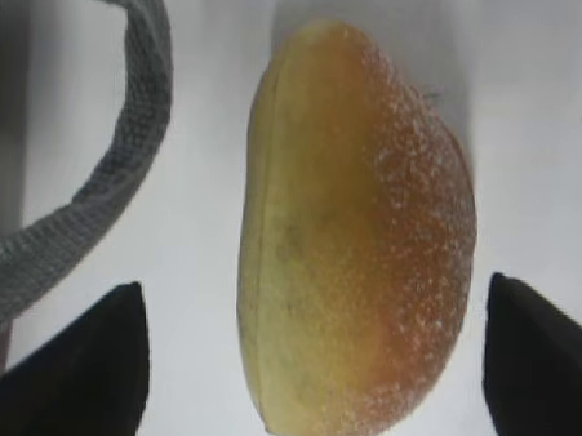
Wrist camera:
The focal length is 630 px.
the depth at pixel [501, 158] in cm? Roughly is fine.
It's roughly 20 centimeters from the lens.
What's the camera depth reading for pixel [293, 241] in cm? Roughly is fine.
It's roughly 15 centimeters from the lens.
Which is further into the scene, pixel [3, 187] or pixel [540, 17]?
Looks like pixel [3, 187].
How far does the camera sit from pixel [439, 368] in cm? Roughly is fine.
Around 16 centimeters.
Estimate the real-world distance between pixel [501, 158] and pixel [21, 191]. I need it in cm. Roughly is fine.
They're about 17 centimeters apart.
